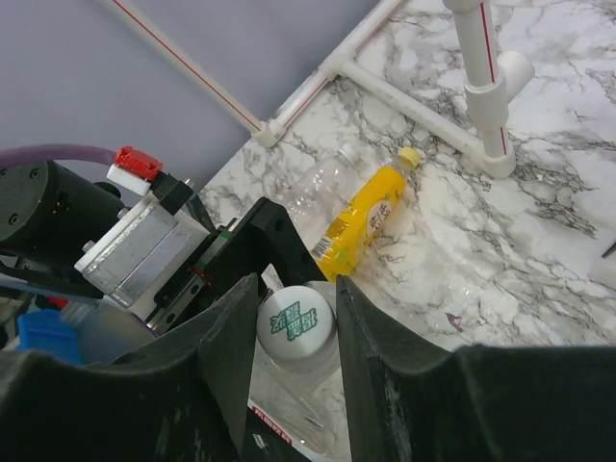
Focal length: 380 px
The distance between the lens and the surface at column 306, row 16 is 70cm.
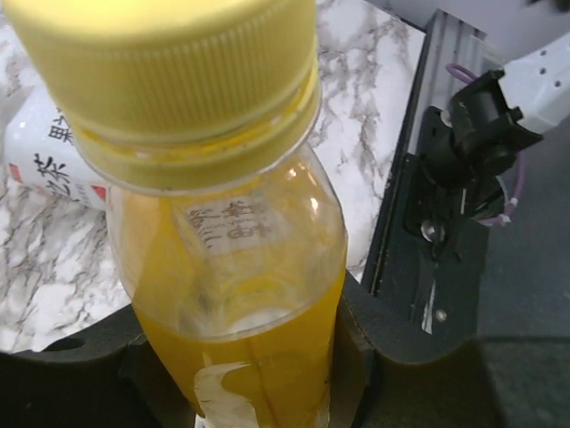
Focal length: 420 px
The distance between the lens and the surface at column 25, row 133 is 33cm.
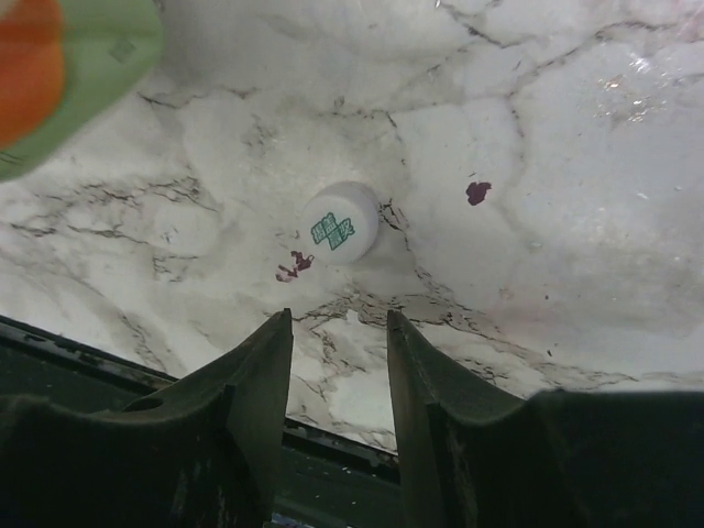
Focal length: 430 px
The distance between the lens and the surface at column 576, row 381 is 18cm.
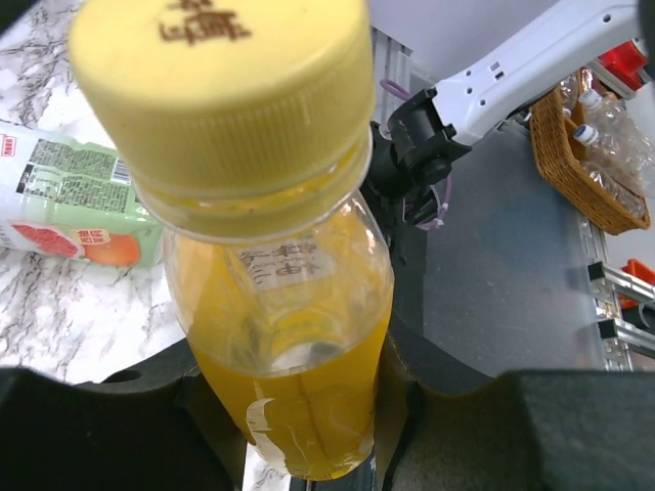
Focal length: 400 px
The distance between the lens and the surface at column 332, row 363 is 8cm.
